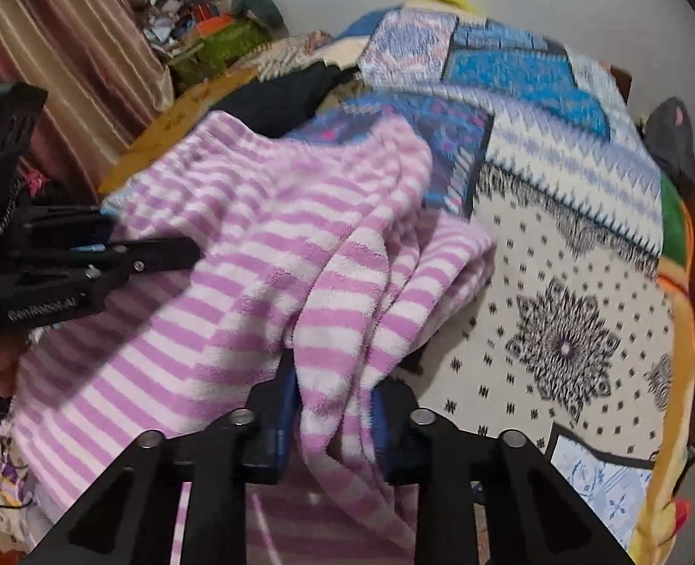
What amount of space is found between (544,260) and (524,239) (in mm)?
24

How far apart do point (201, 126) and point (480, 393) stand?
25.3cm

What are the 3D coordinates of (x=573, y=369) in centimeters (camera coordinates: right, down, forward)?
(16.5, 6.2, 16.9)

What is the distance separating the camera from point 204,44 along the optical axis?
105.5 cm

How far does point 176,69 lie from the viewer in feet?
4.029

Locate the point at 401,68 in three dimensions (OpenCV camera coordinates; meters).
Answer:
(0.103, -0.383, 0.445)

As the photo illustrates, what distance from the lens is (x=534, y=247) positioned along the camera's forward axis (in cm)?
21.5

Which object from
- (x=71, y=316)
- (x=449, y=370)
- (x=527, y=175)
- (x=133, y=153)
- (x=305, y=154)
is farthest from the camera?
(x=133, y=153)

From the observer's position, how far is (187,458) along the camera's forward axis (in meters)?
0.060

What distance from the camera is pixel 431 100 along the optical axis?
0.271m

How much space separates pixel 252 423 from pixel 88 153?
1785 millimetres

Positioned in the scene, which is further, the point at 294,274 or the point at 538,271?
the point at 538,271

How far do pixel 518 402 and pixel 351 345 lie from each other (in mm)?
119

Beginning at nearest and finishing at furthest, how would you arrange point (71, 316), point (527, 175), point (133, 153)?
1. point (71, 316)
2. point (527, 175)
3. point (133, 153)

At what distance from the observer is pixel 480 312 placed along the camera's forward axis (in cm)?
18.8

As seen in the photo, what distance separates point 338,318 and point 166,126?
0.904 metres

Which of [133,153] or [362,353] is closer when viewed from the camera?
[362,353]

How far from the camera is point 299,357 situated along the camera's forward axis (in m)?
0.101

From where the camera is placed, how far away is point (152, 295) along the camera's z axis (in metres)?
0.138

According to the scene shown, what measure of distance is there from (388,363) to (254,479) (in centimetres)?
5.9

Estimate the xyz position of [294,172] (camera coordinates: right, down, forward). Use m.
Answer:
(-0.032, -0.067, 0.176)

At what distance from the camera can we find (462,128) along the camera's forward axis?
0.835 feet

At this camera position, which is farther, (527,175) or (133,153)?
(133,153)
